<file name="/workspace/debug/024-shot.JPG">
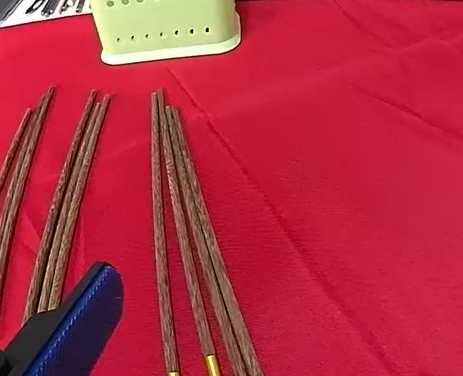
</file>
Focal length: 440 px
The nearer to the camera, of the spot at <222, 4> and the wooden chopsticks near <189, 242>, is the wooden chopsticks near <189, 242>.
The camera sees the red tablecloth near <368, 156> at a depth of 31.2 centimeters.
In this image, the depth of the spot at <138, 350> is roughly 24.2 centimeters.
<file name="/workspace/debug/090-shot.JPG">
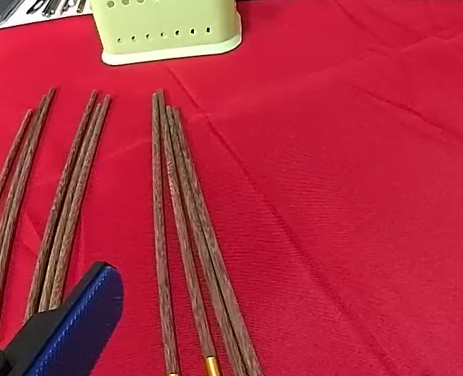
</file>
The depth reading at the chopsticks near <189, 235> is 28.6 centimeters.
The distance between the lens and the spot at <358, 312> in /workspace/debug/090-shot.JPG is 24.0 centimeters.
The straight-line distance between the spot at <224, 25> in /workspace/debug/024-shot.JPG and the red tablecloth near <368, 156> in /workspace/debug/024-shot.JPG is 18.7 centimeters.
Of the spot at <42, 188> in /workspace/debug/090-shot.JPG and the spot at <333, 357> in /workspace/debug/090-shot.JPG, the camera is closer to the spot at <333, 357> in /workspace/debug/090-shot.JPG.
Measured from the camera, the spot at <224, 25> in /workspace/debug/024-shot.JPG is 39.2 centimeters away.
